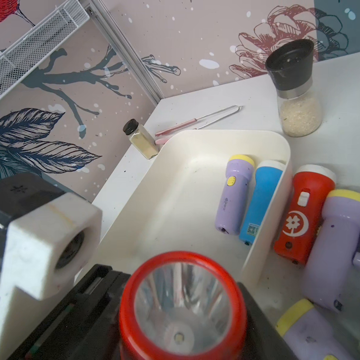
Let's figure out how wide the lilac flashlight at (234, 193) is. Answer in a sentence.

My estimate is 3.7 cm.

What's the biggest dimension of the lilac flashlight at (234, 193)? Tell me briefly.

Somewhere around 12.0 cm.

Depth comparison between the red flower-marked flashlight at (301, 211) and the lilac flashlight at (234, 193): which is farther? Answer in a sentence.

My answer is the lilac flashlight.

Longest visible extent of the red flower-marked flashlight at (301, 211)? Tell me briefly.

around 11.6 cm

